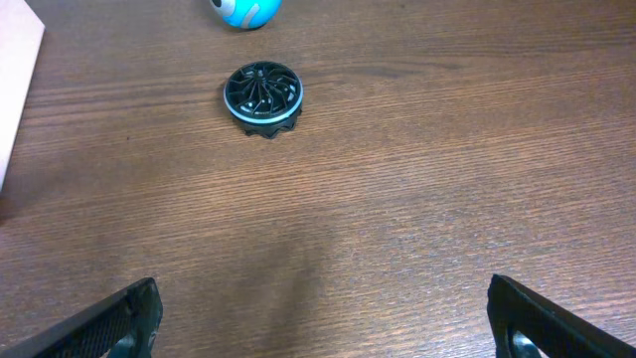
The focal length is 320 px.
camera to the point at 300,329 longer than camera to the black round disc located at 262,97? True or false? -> False.
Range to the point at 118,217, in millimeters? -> 196 millimeters or so.
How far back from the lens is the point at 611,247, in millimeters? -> Its depth is about 192 millimeters.
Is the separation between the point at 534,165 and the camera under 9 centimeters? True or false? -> False.
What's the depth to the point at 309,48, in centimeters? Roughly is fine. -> Depth: 27 centimeters.
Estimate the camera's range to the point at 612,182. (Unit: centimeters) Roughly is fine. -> The point at 612,182 sits about 21 centimeters away.
